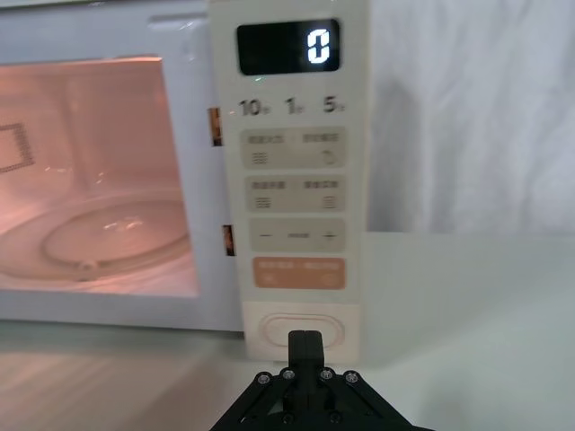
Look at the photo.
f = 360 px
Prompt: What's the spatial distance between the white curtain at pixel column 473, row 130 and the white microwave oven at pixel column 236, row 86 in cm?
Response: Around 43.1 cm.

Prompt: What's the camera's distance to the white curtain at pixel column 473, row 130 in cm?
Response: Around 50.0 cm.

